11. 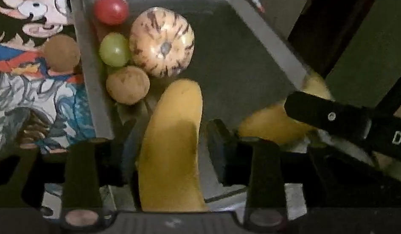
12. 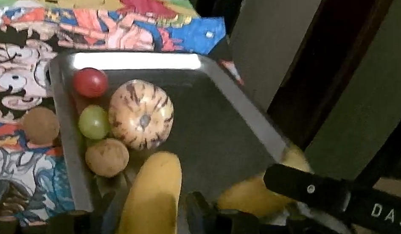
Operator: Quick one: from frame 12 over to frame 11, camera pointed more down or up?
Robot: down
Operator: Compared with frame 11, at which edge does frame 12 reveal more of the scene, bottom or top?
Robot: top
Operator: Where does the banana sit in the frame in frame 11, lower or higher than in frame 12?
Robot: higher
